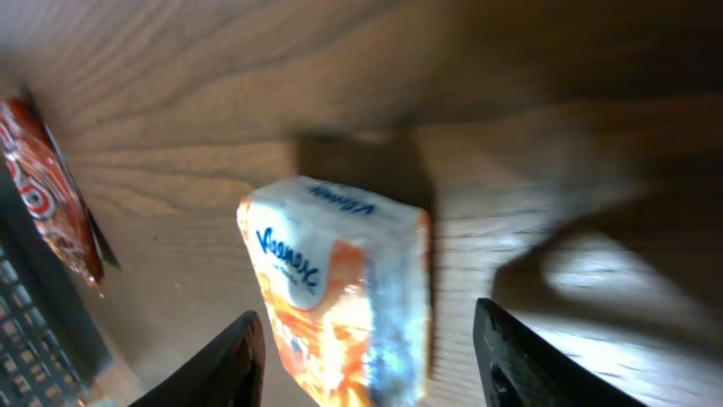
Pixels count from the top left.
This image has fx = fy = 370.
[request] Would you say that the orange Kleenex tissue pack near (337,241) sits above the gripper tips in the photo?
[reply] yes
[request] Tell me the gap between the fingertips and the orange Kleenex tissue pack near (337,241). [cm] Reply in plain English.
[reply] roughly 2.7 centimetres
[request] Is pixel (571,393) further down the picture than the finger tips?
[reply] yes
